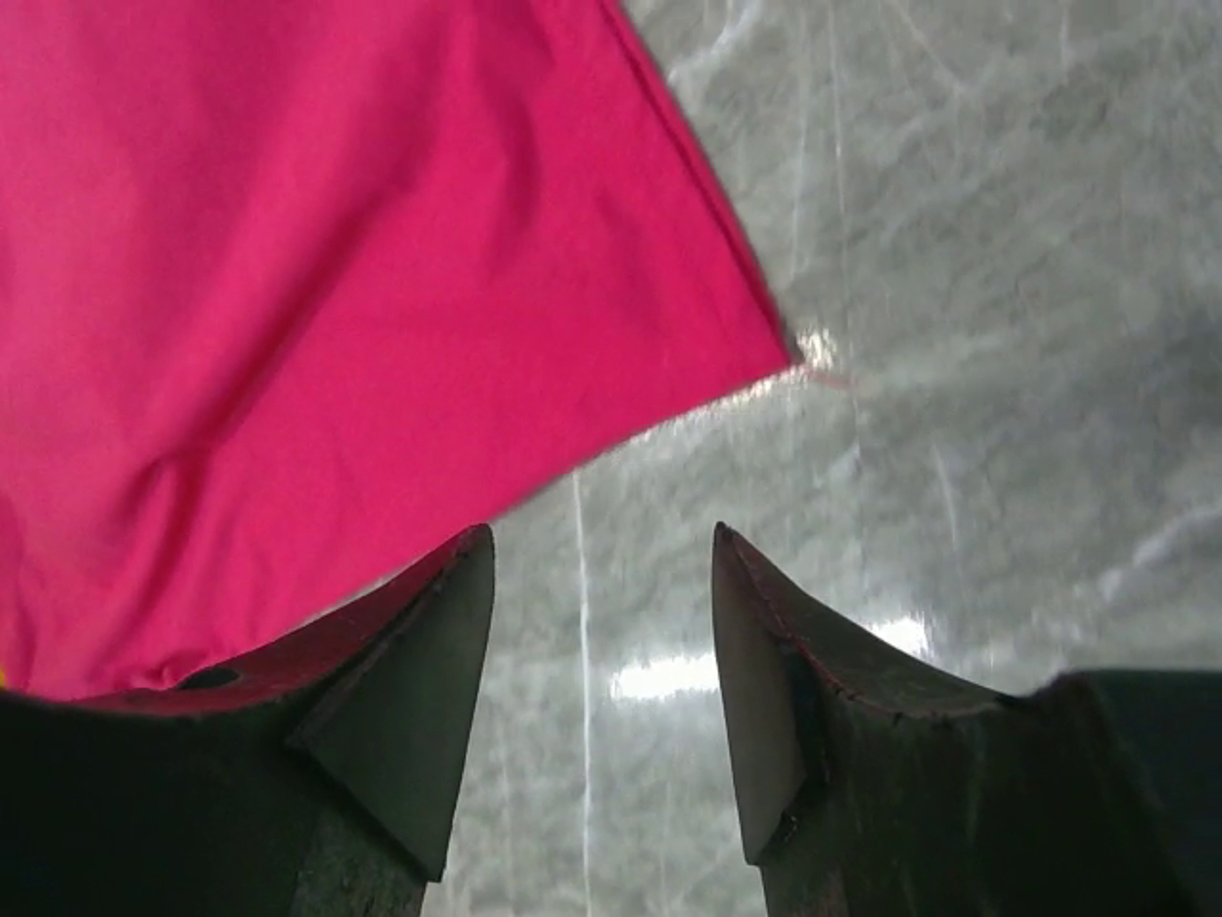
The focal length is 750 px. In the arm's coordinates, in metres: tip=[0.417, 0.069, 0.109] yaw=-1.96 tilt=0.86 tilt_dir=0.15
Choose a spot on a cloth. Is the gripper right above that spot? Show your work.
Cloth: at (354, 266)
Spot straight below the gripper: (772, 471)
Error right in the image ≈ -0.172 m
Error up in the image ≈ 0.068 m
Image right, in the arm's axes = (cos(yaw), sin(yaw)) = (cos(-1.96), sin(-1.96)) = (-0.379, -0.925)
Image up, in the arm's axes = (-sin(yaw), cos(yaw)) = (0.925, -0.379)
Move = error right × image right + error up × image up = -0.172 × (-0.379, -0.925) + 0.068 × (0.925, -0.379) = (0.128, 0.133) m
Target = tip + move = (0.417, 0.069) + (0.128, 0.133) = (0.545, 0.202) m
Distance to move = √(0.128² + 0.133²) = 0.185 m
Lined up (within 0.02 m)? 0.185 ≥ 0.02, so no
